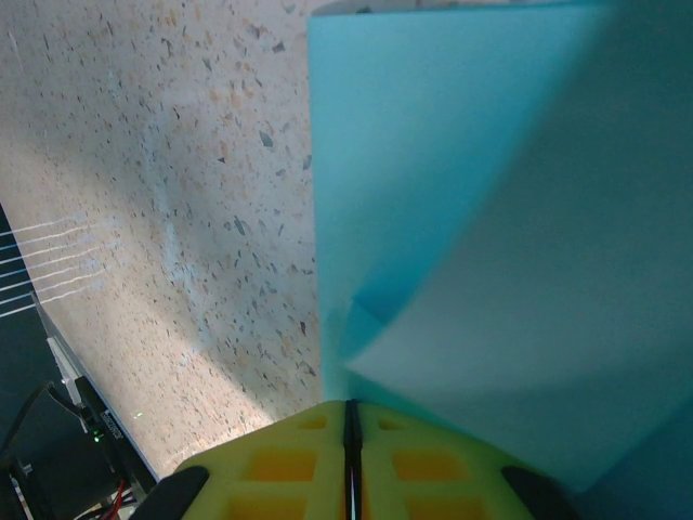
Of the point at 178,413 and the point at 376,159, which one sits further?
the point at 178,413

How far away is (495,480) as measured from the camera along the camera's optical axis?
58 millimetres

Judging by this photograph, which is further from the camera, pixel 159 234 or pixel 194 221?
pixel 159 234

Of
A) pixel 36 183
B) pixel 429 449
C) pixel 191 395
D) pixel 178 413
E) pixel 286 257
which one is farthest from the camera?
pixel 36 183

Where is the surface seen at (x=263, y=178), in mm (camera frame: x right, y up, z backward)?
(-18, 18, -90)

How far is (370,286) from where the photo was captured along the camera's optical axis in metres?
0.076

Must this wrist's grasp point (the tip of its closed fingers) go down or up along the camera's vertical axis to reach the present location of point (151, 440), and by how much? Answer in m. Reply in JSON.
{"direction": "down", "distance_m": 0.091}

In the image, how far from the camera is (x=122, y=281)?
0.205 m

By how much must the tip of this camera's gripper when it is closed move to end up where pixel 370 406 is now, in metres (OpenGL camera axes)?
(0.003, 0.006, 0.009)

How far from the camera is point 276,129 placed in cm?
8.1

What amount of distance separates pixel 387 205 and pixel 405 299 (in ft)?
0.053

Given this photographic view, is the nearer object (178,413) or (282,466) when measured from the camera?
(282,466)

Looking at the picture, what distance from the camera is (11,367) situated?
1.968 feet

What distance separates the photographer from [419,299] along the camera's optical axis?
69mm

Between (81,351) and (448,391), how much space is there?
1.449ft

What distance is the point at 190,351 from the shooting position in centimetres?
16.6

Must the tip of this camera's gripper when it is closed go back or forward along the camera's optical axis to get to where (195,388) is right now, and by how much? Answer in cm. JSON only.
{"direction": "forward", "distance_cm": 8.5}

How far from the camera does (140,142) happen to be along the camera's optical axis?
13.2cm

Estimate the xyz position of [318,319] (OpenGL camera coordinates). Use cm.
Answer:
(-0.6, -1.2, -9.3)

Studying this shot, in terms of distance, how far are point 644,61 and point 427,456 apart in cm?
6.0

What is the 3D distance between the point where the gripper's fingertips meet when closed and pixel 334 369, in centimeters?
1.2

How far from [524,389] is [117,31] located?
0.135 meters

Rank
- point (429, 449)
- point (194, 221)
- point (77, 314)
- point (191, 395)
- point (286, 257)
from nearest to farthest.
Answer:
point (429, 449) < point (286, 257) < point (194, 221) < point (191, 395) < point (77, 314)

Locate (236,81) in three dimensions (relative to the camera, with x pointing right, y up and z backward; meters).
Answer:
(-0.023, 0.037, -0.086)

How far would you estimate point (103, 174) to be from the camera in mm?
171

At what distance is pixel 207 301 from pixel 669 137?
125 millimetres

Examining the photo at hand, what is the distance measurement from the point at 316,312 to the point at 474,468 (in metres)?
0.045
